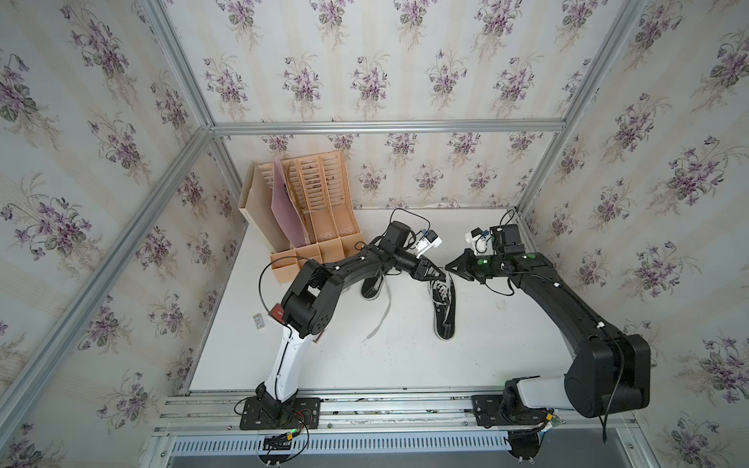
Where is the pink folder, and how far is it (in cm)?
(290, 219), 100.9 cm
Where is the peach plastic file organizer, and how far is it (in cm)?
(318, 183), 111.5 cm
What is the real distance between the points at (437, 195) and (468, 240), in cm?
46.4
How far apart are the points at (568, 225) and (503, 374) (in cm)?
56.4
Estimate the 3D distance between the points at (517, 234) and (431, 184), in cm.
57.7
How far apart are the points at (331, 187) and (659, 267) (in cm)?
103.0
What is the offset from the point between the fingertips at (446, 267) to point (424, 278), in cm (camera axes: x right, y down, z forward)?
-6.8, 2.8, -2.1
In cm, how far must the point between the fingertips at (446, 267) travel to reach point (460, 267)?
9.7
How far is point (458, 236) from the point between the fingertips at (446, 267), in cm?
9.9
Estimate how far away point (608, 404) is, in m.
0.421
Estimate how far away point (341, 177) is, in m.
1.126
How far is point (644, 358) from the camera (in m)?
0.418
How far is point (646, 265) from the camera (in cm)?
72.5
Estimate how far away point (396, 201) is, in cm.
125.7
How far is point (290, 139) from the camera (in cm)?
102.0
